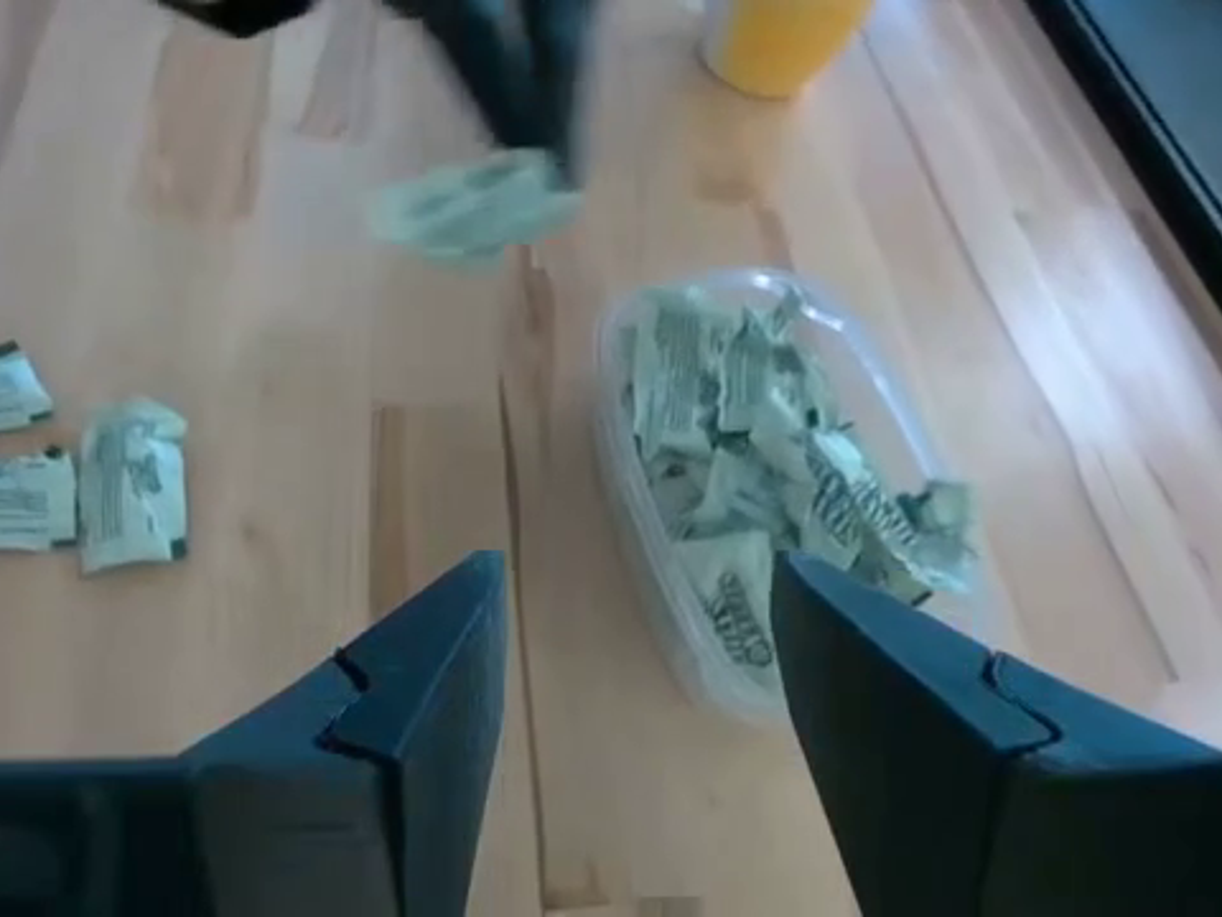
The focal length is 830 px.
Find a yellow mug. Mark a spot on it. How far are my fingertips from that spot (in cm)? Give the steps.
Where the fingertips would meet: pixel (662, 599), depth ≈ 10.9 cm
Yellow mug: pixel (775, 39), depth ≈ 37.5 cm
Ahead = object depth - fingertip depth = 37.5 - 10.9 = 26.6 cm
Right of the fingertips ≈ 7.7 cm
Down from the fingertips ≈ -20.8 cm
Distance = √(ahead² + right² + down²) = √(26.6² + 7.7² + (-20.8)²) = 34.6 cm
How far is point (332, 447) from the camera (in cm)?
26.3
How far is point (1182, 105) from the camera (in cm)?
224.3
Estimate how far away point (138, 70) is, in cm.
33.1
